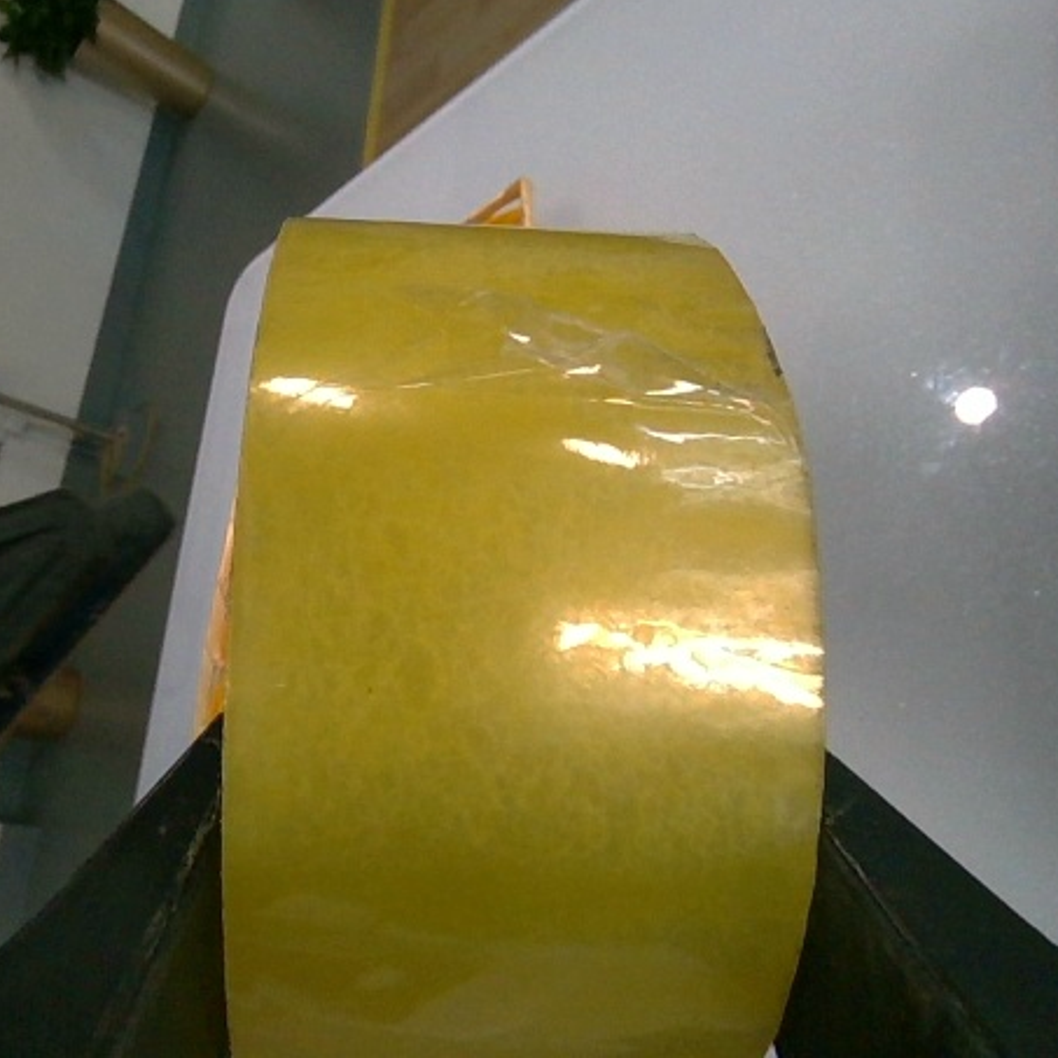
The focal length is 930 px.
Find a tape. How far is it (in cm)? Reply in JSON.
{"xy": [526, 641], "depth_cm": 7.0}
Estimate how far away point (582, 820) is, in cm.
6.9
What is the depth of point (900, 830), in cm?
7.5
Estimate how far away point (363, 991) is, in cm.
7.2
